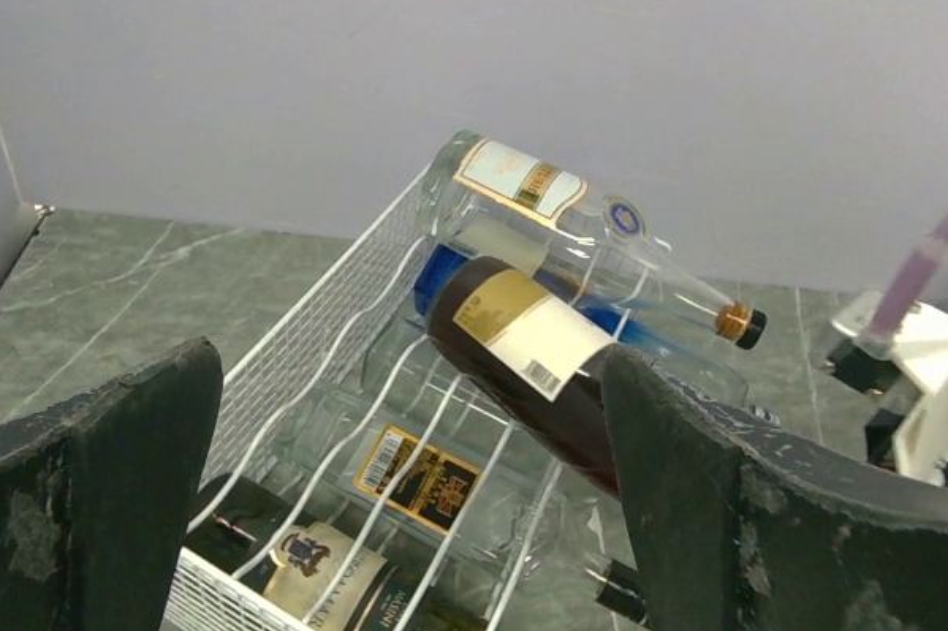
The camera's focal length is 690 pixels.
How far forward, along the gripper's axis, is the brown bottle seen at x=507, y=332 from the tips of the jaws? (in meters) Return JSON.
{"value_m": 0.144}
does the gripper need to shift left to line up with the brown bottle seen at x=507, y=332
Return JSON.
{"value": false}
